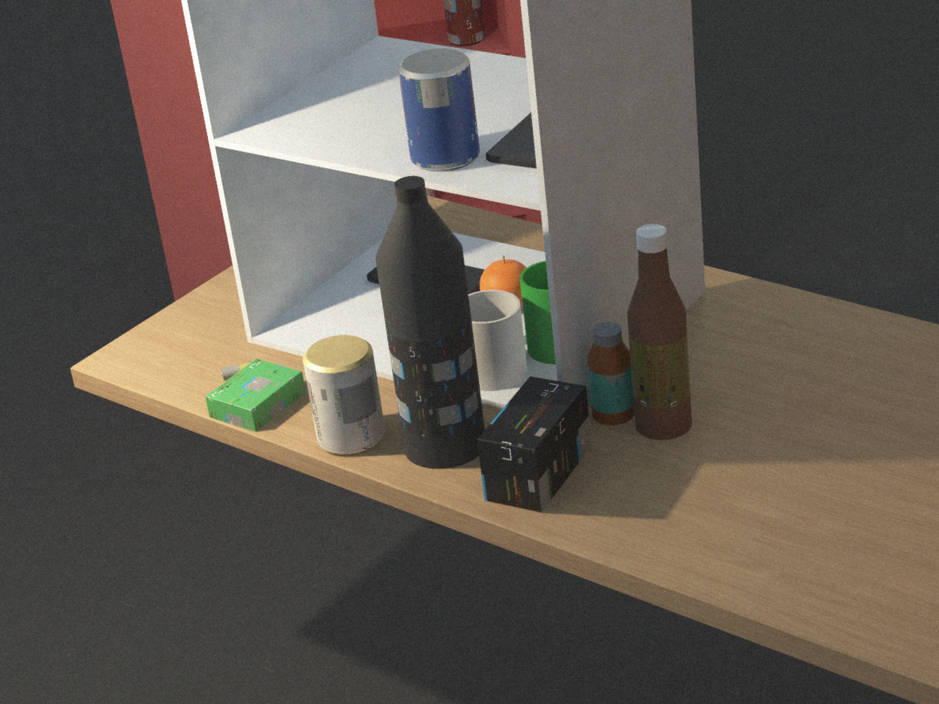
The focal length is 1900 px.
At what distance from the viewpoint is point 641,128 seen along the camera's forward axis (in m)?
2.021

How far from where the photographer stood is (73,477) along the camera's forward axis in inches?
124.50

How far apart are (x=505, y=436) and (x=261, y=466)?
1307 mm

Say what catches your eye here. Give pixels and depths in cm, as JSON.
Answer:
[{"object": "mug", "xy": [498, 339], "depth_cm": 205.5}]

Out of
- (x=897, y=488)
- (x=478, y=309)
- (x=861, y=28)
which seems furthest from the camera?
(x=861, y=28)

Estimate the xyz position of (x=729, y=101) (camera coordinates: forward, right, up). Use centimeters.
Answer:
(417.1, 57.1, 55.0)

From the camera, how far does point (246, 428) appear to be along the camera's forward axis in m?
2.088

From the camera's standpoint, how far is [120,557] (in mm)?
2955

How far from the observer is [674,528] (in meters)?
1.852

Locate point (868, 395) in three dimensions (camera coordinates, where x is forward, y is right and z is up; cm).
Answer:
(201.5, 42.3, -4.6)

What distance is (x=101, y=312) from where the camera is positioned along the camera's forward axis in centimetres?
364.6

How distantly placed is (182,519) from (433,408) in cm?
117.7

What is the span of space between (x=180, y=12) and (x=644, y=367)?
1.395 m

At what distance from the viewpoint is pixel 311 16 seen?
2213 millimetres

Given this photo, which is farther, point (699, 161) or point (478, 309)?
point (699, 161)

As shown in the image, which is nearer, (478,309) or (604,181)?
(604,181)

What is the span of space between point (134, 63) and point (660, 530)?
5.435ft

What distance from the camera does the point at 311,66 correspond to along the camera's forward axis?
2233 mm
